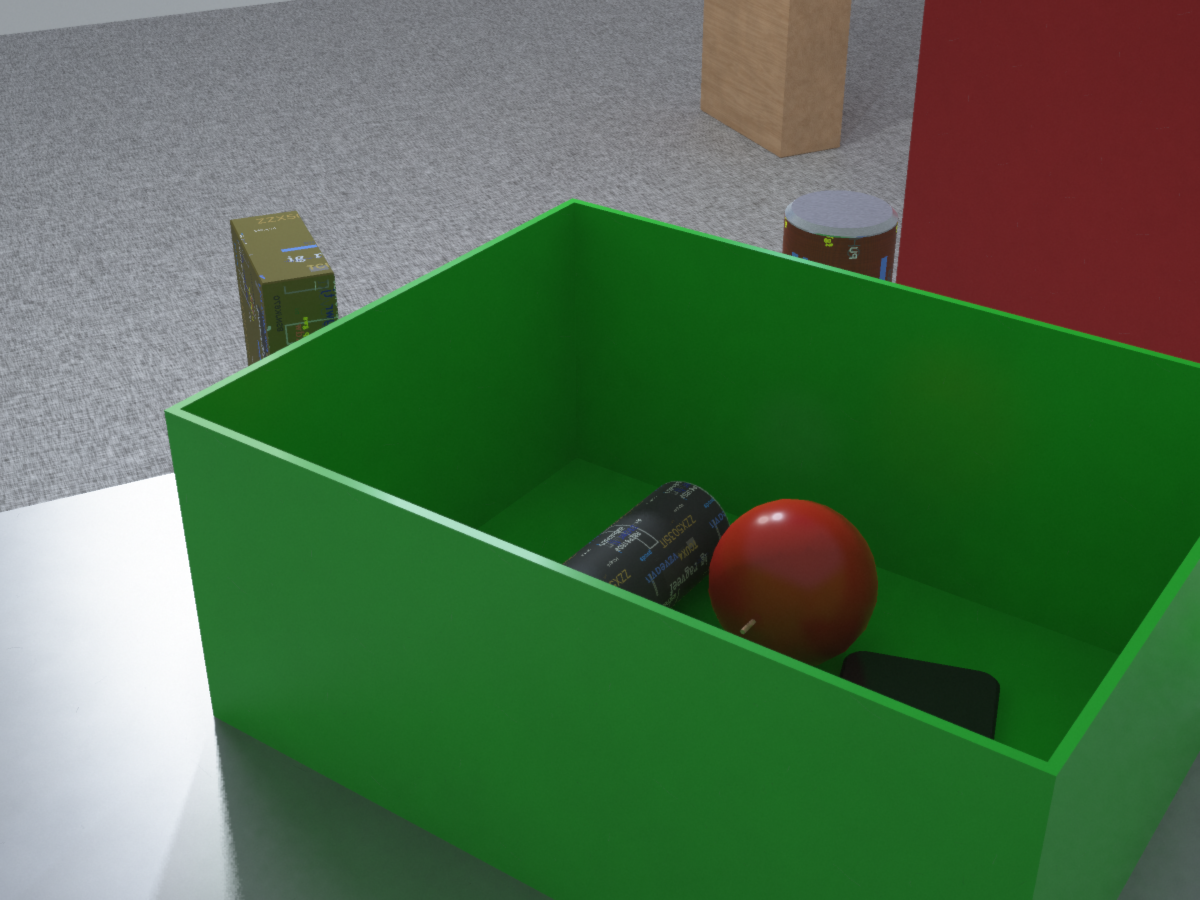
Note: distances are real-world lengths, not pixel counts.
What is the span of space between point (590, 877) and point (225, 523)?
21.9 cm

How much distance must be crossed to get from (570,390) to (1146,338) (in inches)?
71.22

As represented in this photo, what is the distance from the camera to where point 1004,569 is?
2.698 feet

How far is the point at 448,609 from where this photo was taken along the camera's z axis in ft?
2.047

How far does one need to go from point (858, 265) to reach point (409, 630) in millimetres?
486

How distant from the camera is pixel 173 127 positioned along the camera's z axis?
4.125 m

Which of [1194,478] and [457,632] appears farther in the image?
[1194,478]

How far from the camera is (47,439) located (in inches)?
107.60

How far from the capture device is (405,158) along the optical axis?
12.881ft

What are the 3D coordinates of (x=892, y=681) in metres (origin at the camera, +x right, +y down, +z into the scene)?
(0.143, 0.113, 0.772)

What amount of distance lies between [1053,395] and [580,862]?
32.2 cm

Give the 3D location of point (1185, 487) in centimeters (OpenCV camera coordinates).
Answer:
(27.5, 1.8, 74.3)

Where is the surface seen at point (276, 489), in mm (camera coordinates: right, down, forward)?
(-135, 16, 657)

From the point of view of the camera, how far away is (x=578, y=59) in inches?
182.66

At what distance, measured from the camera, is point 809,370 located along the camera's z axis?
2.760 feet

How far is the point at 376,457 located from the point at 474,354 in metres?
0.085

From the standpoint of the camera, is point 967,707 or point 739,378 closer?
point 967,707

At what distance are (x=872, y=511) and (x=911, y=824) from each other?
345 mm

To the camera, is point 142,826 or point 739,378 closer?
point 142,826

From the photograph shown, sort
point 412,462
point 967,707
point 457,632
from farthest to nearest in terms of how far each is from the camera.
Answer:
point 412,462 > point 967,707 > point 457,632

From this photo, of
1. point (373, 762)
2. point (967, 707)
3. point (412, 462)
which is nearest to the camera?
point (373, 762)

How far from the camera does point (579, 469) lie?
960 mm

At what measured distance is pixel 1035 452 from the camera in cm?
78.2
